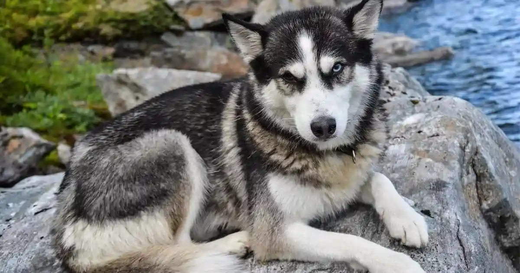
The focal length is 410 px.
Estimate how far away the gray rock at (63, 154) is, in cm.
450.0
